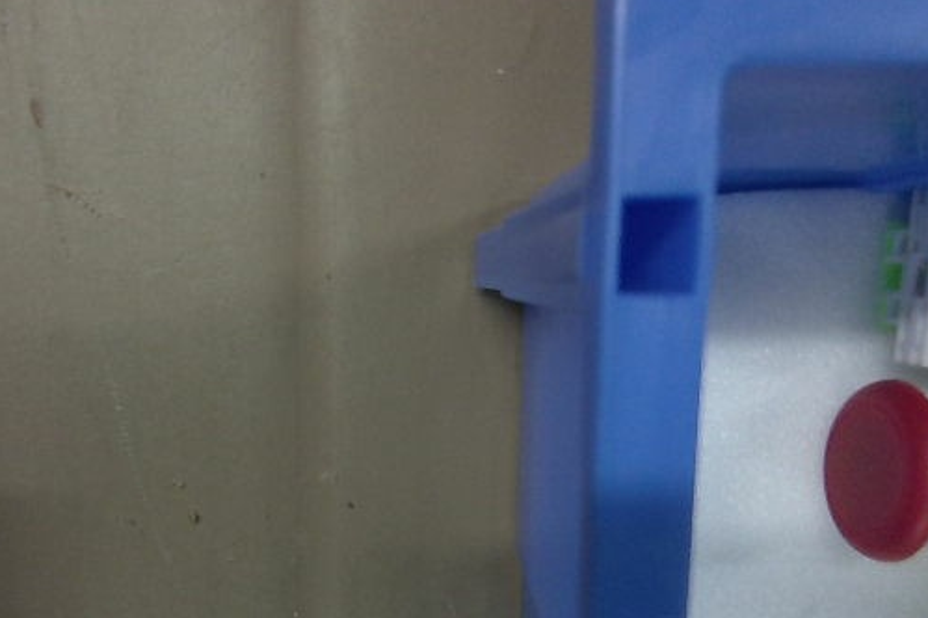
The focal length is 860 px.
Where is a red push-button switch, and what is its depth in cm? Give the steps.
Position in the image: (886, 445)
Edges: (885, 382), (885, 559)
Size in the image = 559 - 382 = 177 px
Physical size ≈ 3.8 cm
Depth = focal length * physical size / size in the image = 860 * 3.8 / 177 = 18.5 cm
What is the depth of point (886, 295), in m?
0.202
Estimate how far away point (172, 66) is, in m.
0.216
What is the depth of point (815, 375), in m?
0.207
